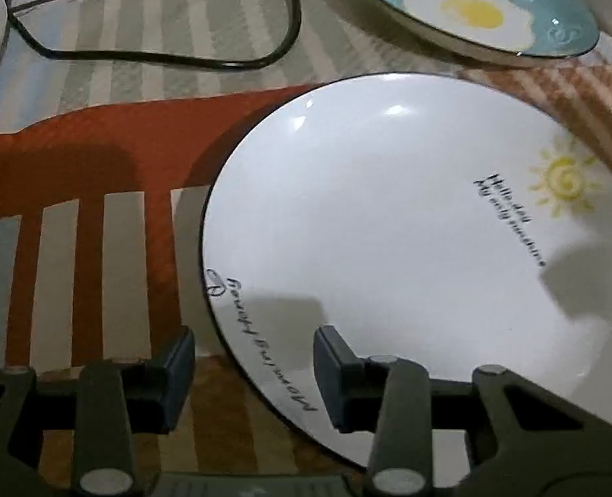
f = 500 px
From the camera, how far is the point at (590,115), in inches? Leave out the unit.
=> 11.5
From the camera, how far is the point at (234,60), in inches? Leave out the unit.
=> 11.8
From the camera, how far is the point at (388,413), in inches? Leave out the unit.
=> 3.3
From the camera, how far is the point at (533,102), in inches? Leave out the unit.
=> 11.5
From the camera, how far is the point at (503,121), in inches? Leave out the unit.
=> 9.7
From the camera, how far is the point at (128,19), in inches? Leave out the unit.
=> 12.7
